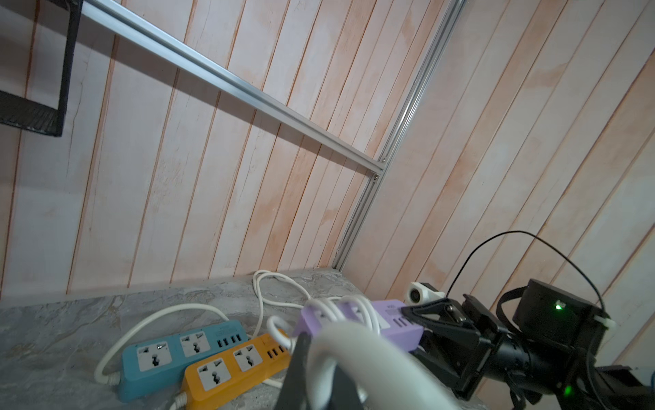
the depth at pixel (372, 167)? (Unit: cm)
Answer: around 73.9 cm
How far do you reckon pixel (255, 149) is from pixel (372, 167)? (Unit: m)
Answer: around 0.388 m
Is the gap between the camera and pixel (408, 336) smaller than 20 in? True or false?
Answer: true
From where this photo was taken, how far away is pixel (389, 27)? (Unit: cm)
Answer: around 60.0 cm
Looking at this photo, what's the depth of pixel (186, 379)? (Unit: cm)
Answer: around 28.4 cm
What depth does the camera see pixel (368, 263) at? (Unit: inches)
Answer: around 32.0 in
